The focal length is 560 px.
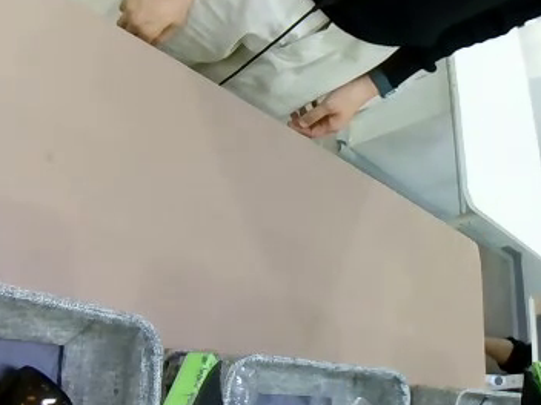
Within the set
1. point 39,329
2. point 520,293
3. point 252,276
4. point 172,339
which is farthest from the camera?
point 520,293

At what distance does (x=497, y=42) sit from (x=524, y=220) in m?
0.64

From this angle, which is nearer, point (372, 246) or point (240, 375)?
point (240, 375)

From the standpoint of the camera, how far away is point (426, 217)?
973mm

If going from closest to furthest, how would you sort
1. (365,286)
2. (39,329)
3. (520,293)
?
(39,329), (365,286), (520,293)

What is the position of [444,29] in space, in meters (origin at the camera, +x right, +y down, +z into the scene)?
(0.250, -0.257, 0.763)

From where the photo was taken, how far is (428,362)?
857mm

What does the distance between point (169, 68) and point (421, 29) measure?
344mm

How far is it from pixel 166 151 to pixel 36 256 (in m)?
0.19

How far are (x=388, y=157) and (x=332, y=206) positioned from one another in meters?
1.81

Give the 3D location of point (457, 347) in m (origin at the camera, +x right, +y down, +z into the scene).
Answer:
(0.334, 0.262, 0.941)

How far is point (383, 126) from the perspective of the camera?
7.939 feet

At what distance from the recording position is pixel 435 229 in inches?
38.68

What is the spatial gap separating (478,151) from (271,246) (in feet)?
2.66

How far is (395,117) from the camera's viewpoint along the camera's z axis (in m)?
2.38

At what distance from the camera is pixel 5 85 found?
0.47 m

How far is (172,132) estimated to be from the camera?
607mm

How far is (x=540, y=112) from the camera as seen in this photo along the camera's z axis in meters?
2.15

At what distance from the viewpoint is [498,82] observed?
5.100 feet

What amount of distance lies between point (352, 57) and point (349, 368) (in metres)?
0.47

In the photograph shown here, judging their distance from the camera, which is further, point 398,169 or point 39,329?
point 398,169

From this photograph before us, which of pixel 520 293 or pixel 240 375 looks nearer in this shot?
pixel 240 375

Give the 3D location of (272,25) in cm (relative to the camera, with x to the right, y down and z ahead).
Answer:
(0.0, -24.9, 75.7)
